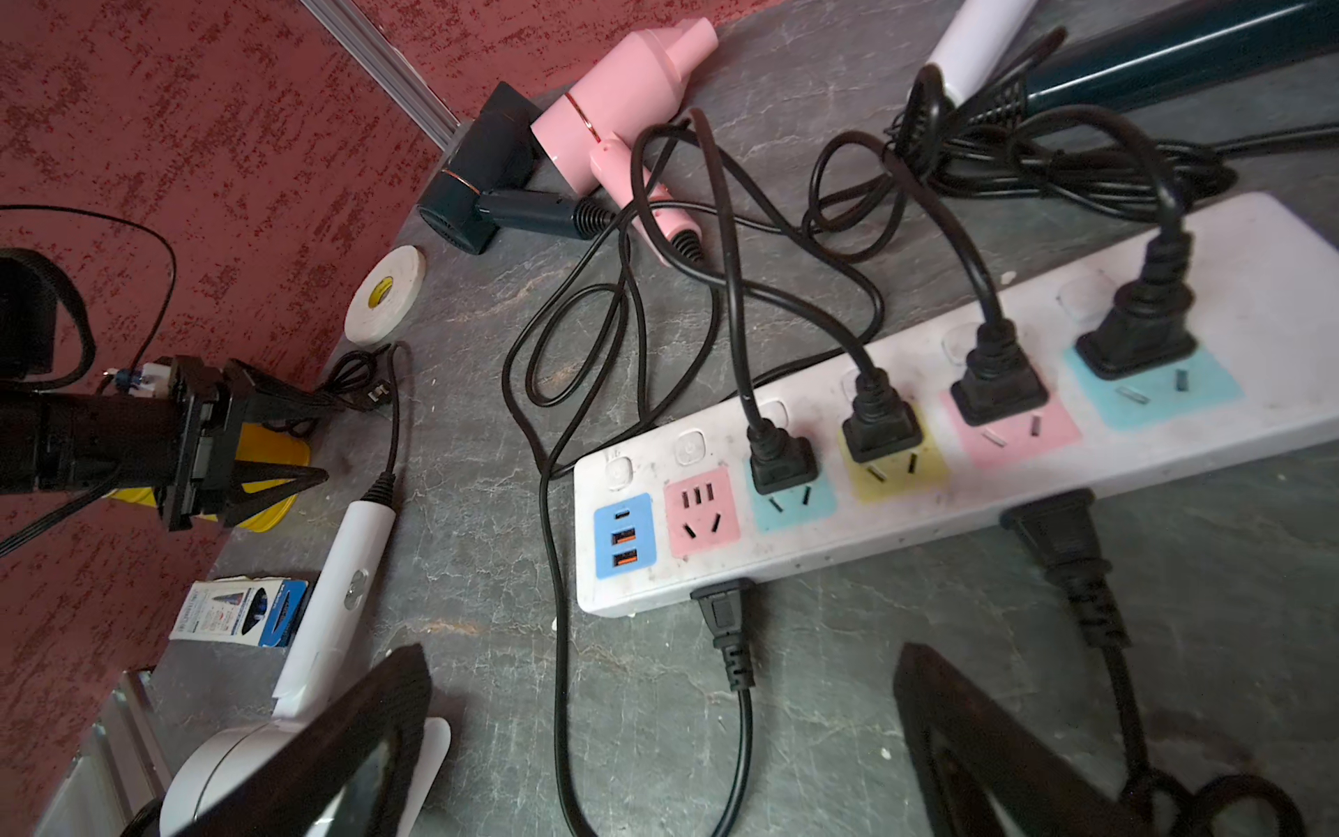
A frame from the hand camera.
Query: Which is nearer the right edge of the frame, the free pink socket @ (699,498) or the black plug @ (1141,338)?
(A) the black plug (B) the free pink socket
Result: A
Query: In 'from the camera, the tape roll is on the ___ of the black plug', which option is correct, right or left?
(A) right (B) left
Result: B
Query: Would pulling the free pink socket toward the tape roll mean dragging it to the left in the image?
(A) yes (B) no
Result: A
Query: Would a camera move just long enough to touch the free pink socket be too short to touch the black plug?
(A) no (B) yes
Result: A
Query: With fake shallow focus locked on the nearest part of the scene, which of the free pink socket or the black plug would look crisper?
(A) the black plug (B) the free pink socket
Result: A
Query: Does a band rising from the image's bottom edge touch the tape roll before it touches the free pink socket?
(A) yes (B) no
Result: B
